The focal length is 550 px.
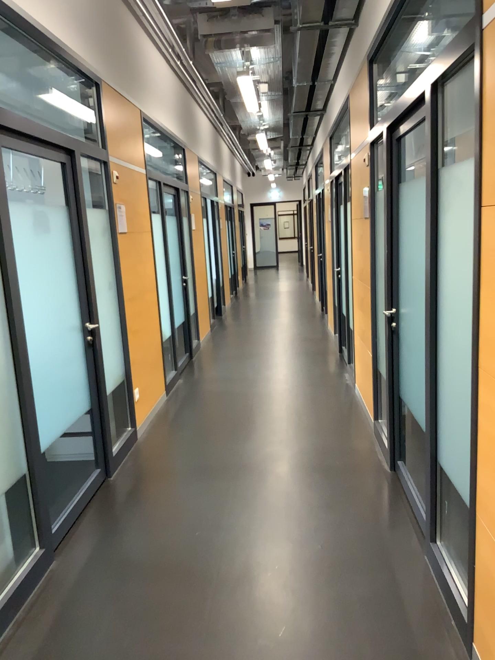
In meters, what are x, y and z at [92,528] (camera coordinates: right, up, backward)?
(-0.82, -1.10, -2.96)

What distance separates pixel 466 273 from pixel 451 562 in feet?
3.55

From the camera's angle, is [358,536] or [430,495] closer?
[358,536]

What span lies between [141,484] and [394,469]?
159 cm

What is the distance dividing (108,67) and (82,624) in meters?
3.62

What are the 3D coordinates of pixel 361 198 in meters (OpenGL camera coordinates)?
(0.81, 0.88, -3.91)

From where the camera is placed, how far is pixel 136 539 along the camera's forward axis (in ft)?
9.32

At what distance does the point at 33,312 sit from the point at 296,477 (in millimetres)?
2134

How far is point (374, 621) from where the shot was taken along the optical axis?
2.18 meters

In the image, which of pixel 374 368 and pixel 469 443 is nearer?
pixel 469 443

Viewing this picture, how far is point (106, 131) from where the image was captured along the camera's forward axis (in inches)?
157

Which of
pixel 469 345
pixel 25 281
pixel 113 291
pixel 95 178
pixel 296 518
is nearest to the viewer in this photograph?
pixel 469 345

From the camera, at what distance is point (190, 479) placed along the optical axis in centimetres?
348

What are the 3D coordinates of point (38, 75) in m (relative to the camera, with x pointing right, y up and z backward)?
(-1.59, 1.90, -4.22)

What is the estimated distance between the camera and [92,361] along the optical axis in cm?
353

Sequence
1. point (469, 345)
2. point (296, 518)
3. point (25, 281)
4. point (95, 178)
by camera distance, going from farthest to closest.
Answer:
point (95, 178), point (25, 281), point (296, 518), point (469, 345)

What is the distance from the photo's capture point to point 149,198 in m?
4.95

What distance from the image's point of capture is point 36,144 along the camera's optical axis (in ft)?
9.21

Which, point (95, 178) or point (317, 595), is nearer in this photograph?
point (317, 595)

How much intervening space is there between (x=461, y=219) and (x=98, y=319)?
96.3 inches

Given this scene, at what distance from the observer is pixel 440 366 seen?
7.14ft

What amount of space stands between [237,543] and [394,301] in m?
1.99

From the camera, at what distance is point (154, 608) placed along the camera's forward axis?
2324mm
